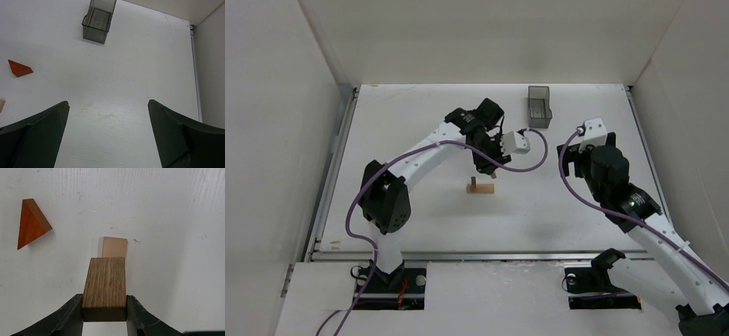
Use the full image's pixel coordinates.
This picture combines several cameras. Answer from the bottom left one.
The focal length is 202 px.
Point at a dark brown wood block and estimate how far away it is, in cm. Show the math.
Position in the image: (106, 281)
Edge pixels: (84, 289), (125, 289)
Size in the image = 125 − 84 = 41 px
Physical size ≈ 2.9 cm
Depth = focal length × physical size / size in the image = 202 × 2.9 / 41 = 14.3 cm
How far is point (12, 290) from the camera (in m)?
0.290
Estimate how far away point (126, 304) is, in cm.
13.0
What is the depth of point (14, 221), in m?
0.251
